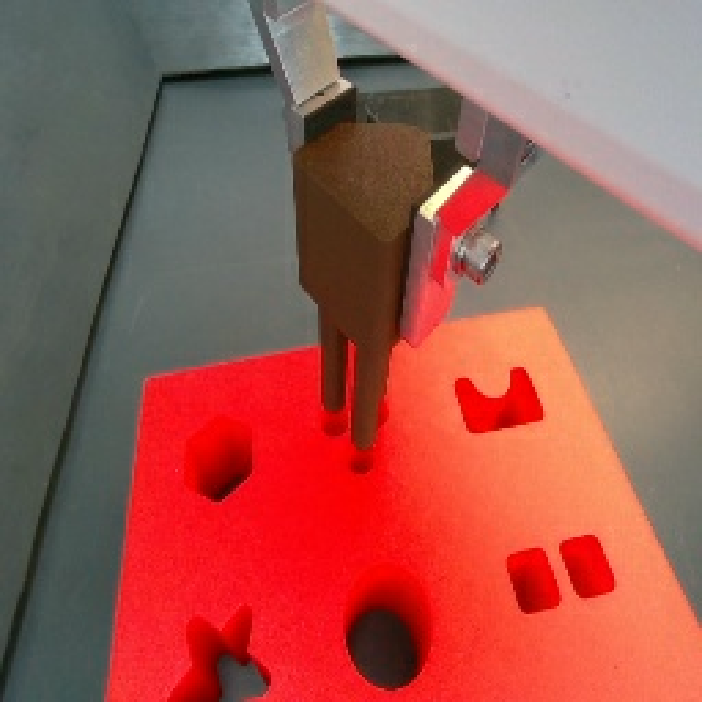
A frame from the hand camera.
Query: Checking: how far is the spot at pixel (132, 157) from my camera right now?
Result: About 40.3 cm.
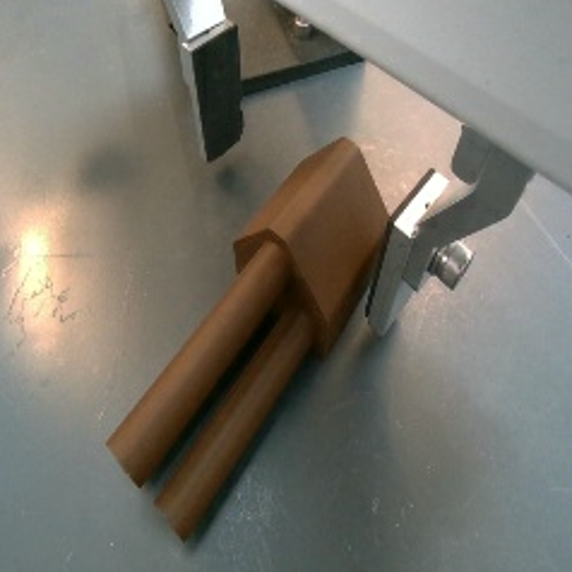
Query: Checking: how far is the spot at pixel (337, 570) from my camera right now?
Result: About 10.4 cm.
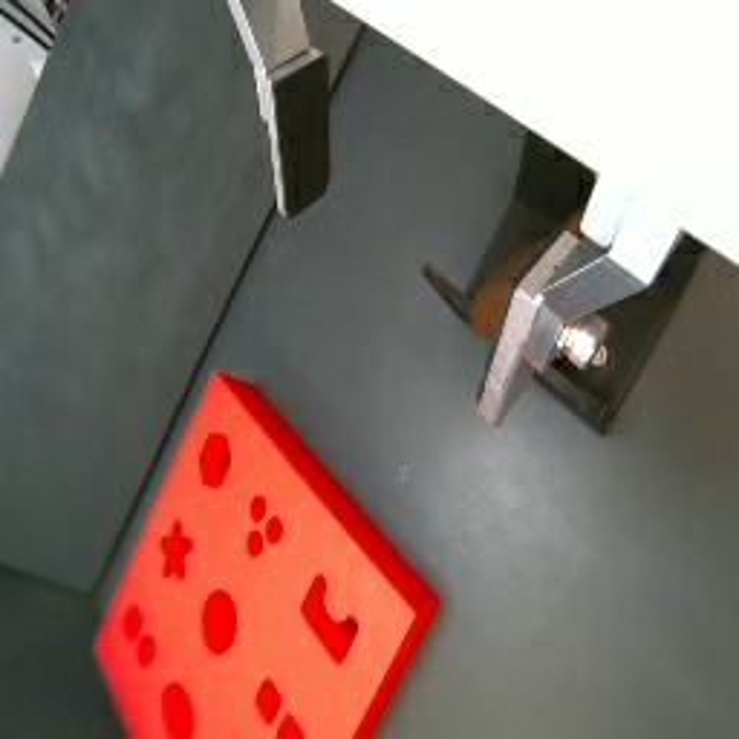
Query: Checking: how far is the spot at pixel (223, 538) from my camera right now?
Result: About 36.2 cm.
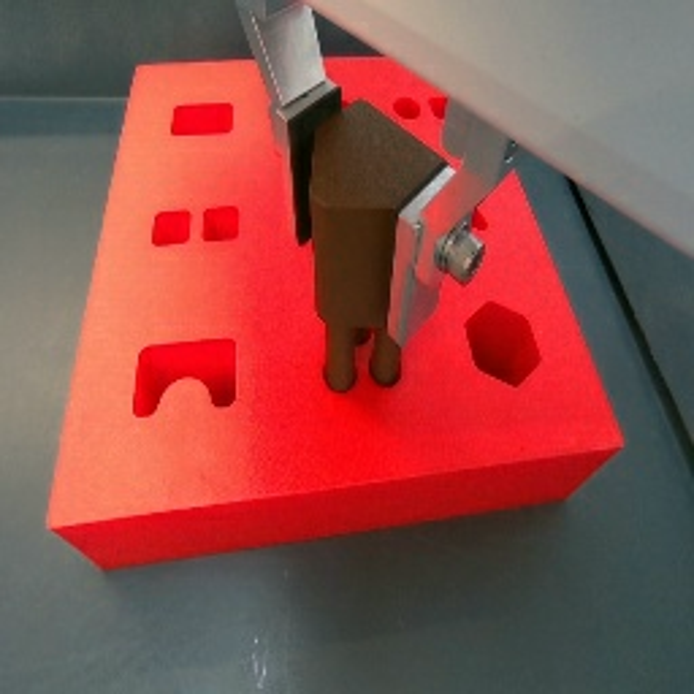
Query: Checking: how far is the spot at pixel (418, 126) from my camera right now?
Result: About 26.4 cm.
